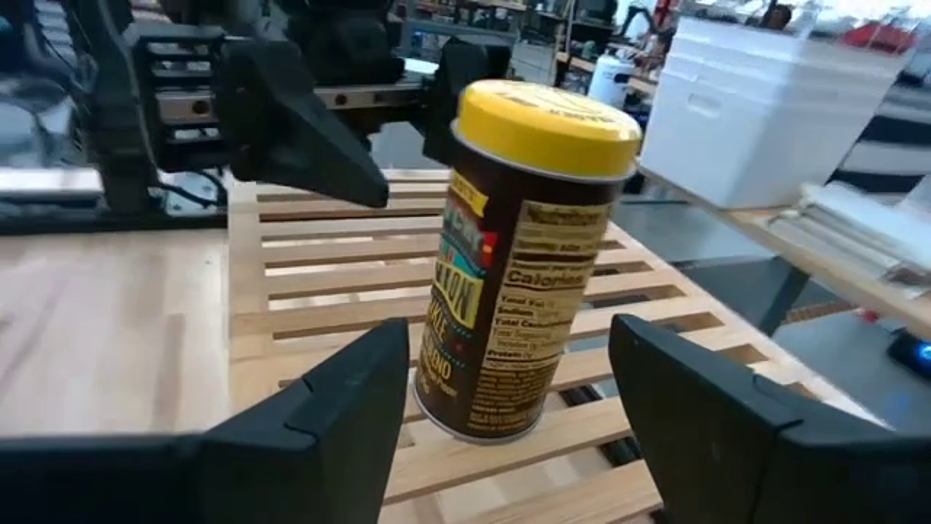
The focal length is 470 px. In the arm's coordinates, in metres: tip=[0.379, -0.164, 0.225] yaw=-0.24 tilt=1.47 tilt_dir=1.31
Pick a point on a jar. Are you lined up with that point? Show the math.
Jar: pixel (518, 262)
Going straight down, the gripper lands: below the picture
Offset right in the picture: about 0.004 m
Offset up in the picture: about 0.023 m
Picture right, in the arm's axes = (cos(yaw), sin(yaw)) = (cos(-0.24), sin(-0.24)) = (0.971, -0.238)
Picture up, in the arm's axes = (-sin(yaw), cos(yaw)) = (0.238, 0.971)
Move = offset right * picture right + offset up * picture up = 0.004 * (0.971, -0.238) + 0.023 * (0.238, 0.971) = (0.009, 0.021) m
Goal = tip + move = (0.379, -0.164) + (0.009, 0.021) = (0.388, -0.143) m
Length of the move = sqrt(0.009^2 + 0.021^2) = 0.023 m
Lined up (within 0.02 m)? 0.023 >= 0.02, so no
